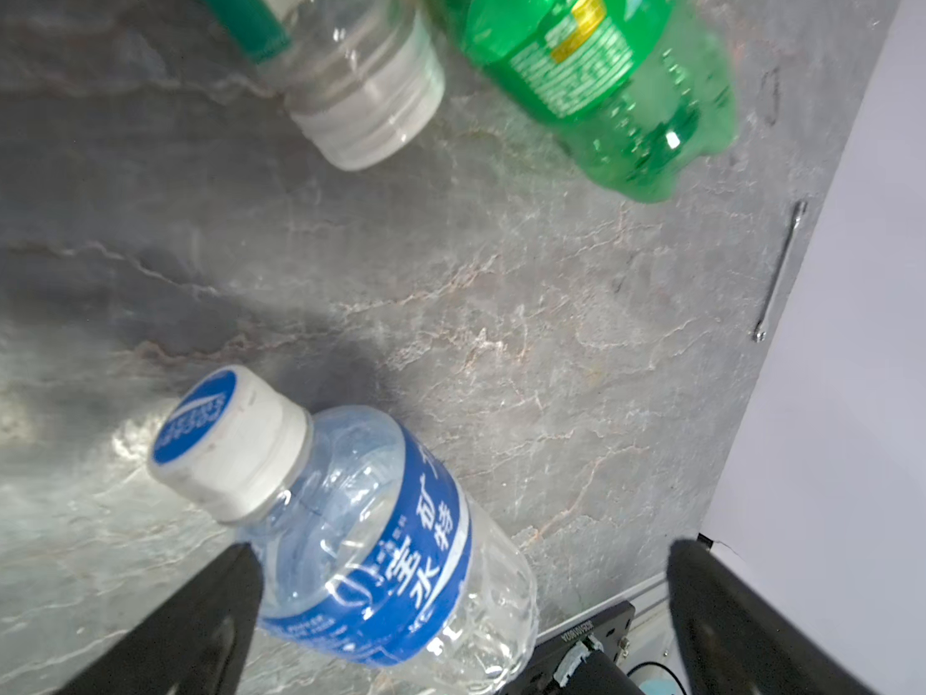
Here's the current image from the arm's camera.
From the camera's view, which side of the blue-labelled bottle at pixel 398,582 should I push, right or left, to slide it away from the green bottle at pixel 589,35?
right
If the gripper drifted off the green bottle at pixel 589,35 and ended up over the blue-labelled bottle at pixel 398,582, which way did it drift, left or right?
left
